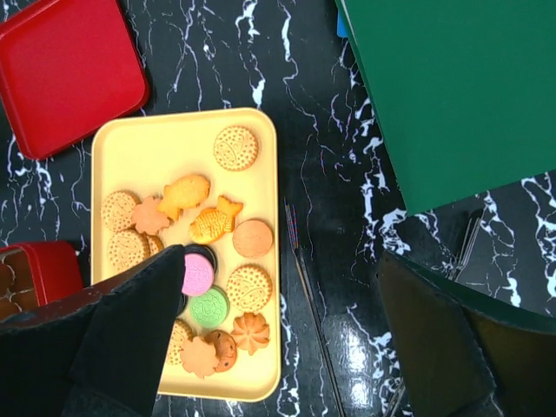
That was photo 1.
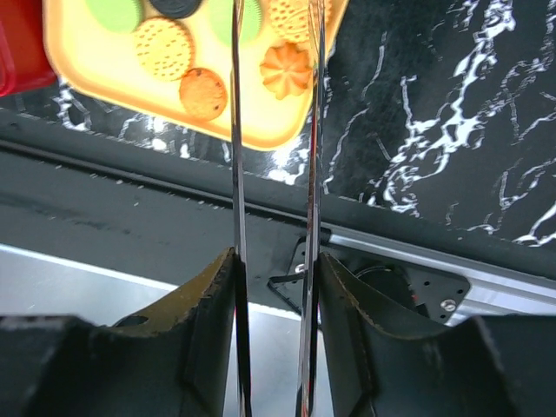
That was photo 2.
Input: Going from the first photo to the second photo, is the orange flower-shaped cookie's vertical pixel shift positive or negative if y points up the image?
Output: positive
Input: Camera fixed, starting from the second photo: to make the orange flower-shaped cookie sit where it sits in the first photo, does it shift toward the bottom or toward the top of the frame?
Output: toward the bottom
